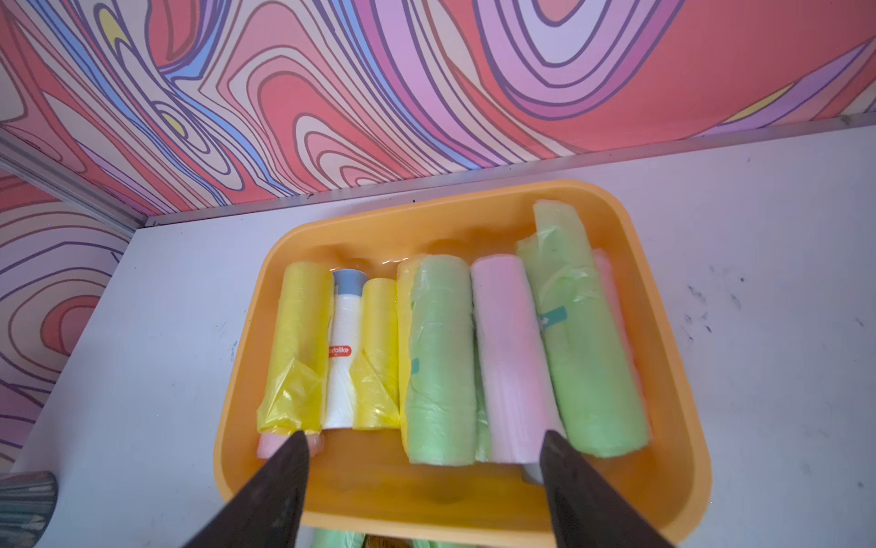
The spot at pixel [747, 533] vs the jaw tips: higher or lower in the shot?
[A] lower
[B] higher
A
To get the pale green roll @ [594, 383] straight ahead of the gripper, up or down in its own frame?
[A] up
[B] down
B
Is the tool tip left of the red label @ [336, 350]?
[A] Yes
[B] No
B
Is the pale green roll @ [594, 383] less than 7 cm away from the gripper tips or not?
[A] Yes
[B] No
B
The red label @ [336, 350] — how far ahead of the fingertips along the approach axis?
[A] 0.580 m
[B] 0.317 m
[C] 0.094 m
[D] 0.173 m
D
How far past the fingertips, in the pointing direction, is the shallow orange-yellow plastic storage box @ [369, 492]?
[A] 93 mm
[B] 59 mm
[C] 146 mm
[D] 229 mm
A
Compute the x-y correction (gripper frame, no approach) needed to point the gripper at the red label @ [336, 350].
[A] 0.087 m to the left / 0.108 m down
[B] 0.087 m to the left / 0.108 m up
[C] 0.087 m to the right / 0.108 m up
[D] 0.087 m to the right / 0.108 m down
A
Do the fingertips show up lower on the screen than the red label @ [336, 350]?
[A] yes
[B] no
A
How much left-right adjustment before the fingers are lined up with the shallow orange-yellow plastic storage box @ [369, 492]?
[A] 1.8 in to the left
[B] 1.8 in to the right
A
